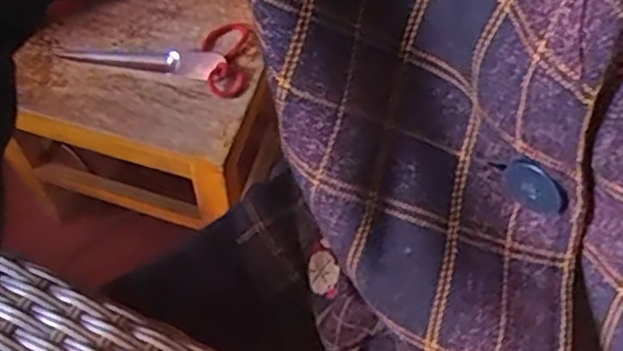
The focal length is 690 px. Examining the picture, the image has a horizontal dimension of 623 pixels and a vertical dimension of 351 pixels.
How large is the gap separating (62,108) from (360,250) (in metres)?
0.482

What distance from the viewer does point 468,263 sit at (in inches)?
9.29

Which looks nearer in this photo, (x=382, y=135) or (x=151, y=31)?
(x=382, y=135)

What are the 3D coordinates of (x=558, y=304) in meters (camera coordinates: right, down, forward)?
(0.078, 0.040, 0.238)

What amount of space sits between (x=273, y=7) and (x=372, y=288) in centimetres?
9.8

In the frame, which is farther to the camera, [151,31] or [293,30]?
[151,31]

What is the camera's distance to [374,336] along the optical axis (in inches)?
14.84

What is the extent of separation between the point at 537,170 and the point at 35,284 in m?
0.308

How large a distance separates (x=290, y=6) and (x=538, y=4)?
6.7 cm

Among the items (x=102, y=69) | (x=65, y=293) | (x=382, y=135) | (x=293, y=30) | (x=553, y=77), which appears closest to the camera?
(x=553, y=77)

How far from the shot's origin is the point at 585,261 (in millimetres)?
241

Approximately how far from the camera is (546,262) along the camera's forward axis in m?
0.241

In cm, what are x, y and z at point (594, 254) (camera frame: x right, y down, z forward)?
(8.9, 2.4, 23.5)

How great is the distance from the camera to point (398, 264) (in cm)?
23.3

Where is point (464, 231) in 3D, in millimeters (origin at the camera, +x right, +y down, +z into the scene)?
(50, 18, 239)

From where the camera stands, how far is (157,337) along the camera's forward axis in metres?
0.397

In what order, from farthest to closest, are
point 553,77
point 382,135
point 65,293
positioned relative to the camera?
1. point 65,293
2. point 382,135
3. point 553,77

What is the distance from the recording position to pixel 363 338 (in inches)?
14.92

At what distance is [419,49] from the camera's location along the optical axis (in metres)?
0.228

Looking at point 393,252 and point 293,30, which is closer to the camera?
point 293,30

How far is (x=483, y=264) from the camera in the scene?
9.35 inches

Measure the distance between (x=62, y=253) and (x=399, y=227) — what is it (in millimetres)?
710

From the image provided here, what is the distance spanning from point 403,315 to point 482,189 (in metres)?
0.049
